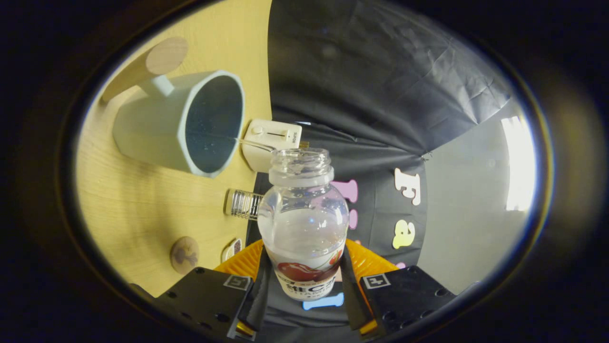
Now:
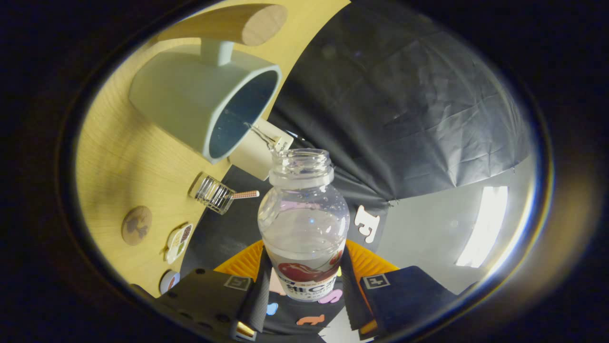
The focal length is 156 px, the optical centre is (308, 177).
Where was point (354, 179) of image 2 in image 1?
[379, 144]
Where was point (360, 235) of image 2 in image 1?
[405, 198]
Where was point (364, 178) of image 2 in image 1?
[389, 140]
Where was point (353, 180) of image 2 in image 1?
[379, 146]
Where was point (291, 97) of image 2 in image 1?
[284, 89]
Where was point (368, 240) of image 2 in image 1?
[415, 202]
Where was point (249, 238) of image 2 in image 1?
hidden
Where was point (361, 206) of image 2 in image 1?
[397, 169]
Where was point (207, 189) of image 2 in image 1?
[239, 203]
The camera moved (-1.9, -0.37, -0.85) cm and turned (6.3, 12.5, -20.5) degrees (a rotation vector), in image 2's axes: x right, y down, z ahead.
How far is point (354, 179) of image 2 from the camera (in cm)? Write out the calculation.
In image 1: (379, 144)
Lens distortion: too large to triangulate
Depth ≈ 137.4 cm
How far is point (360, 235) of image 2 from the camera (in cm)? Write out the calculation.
In image 1: (405, 198)
Lens distortion: too large to triangulate
Depth ≈ 116.6 cm
